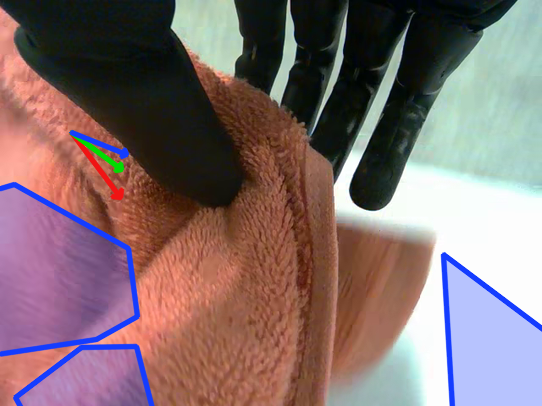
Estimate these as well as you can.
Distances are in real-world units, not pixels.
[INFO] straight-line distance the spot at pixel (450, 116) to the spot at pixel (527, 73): 0.114 m.
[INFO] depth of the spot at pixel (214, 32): 0.710 m.
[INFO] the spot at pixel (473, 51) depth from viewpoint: 0.516 m.
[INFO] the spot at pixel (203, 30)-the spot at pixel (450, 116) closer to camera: The spot at pixel (450, 116).
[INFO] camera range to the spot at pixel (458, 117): 0.553 m.
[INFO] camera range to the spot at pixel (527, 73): 0.495 m.
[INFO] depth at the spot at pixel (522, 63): 0.495 m.
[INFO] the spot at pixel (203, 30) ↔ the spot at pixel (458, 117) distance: 0.540 m.
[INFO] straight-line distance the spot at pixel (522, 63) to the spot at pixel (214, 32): 0.561 m.
